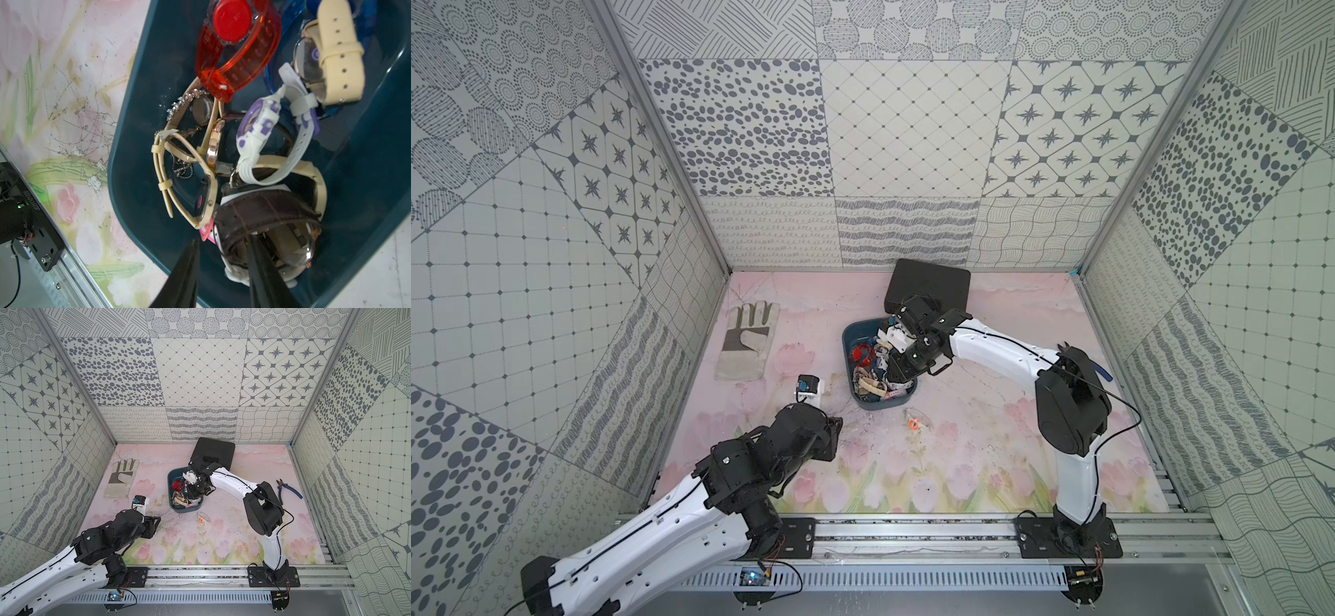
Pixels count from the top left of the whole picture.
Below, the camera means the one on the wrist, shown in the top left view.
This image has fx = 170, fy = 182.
1. Shift needed to aim at the teal storage box seen at (377, 186), excluding any forward motion?
Getting the TCP in line with the teal storage box seen at (377, 186) takes 3.1 in to the right and 1.3 in up.
2. How far does the TCP still need to travel forward to reach the level of the teal storage box seen at (377, 186)?
The teal storage box seen at (377, 186) lies ahead of the gripper tips, along the gripper axis, by 0.4 in.
